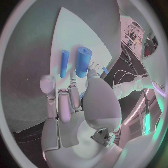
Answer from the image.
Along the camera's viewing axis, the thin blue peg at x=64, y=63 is 8.2 centimetres out.
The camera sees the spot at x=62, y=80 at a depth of 13.0 centimetres.
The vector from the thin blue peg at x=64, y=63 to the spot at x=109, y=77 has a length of 81.8 centimetres.
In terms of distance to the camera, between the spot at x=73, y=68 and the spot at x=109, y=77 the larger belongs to the spot at x=109, y=77.
